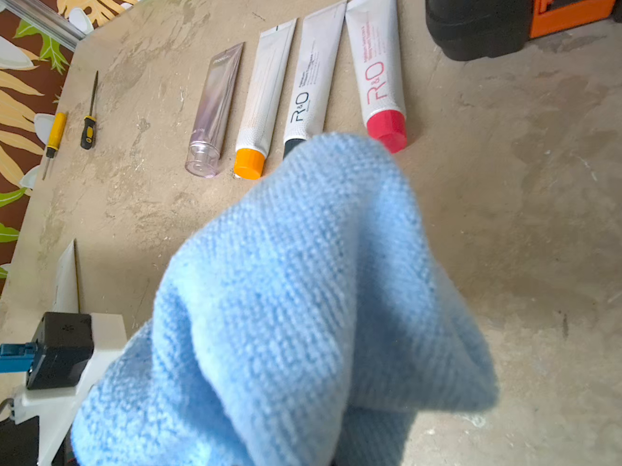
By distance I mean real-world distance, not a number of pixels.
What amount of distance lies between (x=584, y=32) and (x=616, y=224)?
0.118 meters

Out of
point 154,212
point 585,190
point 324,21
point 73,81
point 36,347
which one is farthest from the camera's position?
point 73,81

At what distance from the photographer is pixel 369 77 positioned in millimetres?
250

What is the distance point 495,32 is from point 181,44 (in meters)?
0.414

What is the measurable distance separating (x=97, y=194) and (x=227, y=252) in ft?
1.655

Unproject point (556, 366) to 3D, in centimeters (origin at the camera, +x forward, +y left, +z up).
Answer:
(19.2, -13.3, -6.7)

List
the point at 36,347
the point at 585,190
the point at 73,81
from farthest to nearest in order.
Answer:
1. the point at 73,81
2. the point at 585,190
3. the point at 36,347

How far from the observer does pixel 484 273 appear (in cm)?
21.5

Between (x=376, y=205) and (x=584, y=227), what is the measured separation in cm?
18.1

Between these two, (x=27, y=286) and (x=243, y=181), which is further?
(x=27, y=286)

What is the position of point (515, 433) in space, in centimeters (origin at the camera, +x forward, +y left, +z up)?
(19.5, -11.2, -10.3)

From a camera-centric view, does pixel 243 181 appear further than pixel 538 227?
Yes

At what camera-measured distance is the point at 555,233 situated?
0.666 ft

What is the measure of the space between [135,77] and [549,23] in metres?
0.535

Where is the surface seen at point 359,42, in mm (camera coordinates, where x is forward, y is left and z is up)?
(271, -41, 154)

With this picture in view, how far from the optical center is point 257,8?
37.3 centimetres

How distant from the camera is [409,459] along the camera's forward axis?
0.215 metres

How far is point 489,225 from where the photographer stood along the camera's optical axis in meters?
0.219

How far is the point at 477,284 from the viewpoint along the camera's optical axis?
216 millimetres

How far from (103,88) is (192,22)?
0.233 m

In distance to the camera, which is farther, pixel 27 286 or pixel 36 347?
pixel 27 286

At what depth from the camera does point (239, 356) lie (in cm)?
6.7

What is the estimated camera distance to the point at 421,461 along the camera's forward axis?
8.35 inches
